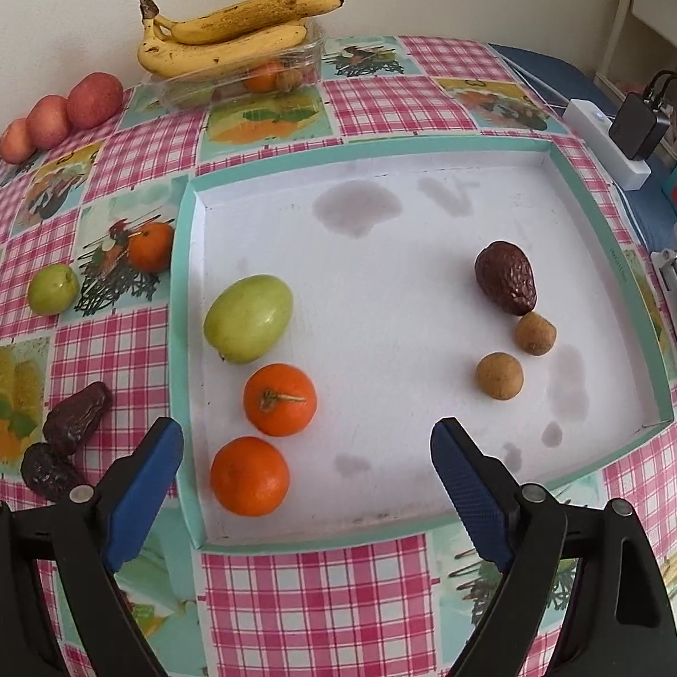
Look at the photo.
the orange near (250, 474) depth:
14 cm
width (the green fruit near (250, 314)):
5 cm
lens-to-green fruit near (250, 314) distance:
16 cm
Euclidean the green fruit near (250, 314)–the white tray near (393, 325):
8 cm
